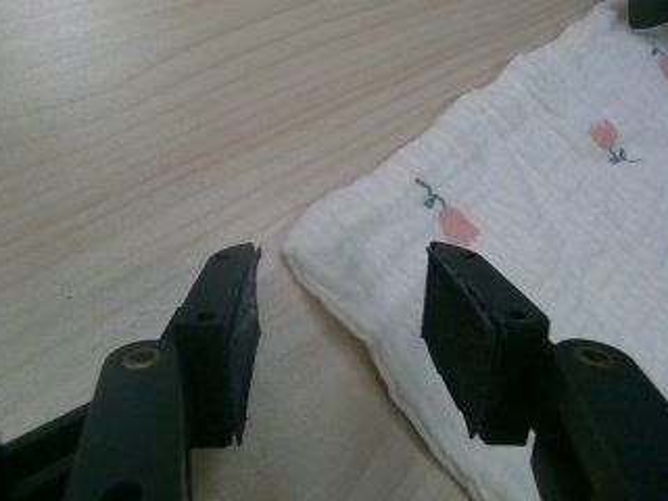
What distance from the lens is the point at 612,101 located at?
228 millimetres

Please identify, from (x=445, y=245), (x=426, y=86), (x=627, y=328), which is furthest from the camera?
(x=426, y=86)

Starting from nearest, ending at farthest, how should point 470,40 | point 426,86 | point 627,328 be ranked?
point 627,328, point 426,86, point 470,40

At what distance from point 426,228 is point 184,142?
0.270 ft

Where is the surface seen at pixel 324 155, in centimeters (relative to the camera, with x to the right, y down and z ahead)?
(-0.3, -3.2, 15.2)

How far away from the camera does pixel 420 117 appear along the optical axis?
0.18 metres

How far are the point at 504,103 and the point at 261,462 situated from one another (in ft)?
0.56

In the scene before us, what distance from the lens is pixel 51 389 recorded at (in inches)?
3.76

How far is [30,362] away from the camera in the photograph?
96mm

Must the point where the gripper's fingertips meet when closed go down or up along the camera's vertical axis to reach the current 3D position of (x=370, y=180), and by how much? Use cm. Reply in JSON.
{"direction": "up", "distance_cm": 3.1}

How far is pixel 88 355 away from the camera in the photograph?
101mm

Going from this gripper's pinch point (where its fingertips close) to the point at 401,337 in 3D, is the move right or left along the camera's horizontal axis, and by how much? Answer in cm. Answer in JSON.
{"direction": "right", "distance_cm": 1.8}

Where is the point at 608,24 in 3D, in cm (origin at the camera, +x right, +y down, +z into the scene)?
(15.4, -12.8, 26.7)

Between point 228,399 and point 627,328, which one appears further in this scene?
point 627,328

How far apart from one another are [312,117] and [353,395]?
0.309 feet

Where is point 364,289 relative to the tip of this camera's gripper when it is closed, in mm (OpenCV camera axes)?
(8, 4, 20)

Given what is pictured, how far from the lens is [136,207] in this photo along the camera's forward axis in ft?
0.40

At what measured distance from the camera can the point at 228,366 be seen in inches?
2.80

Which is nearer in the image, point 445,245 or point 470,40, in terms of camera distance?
point 445,245

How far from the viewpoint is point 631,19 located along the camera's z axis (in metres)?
0.27

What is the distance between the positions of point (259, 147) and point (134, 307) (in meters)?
0.07

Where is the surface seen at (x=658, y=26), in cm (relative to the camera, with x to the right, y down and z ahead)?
(19.3, -13.4, 28.6)

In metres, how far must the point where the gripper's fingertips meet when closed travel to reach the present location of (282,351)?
0.02

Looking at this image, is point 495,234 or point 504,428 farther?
point 495,234

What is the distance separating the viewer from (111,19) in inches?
5.95

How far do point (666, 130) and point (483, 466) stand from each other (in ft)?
0.66

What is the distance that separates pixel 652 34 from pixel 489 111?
163mm
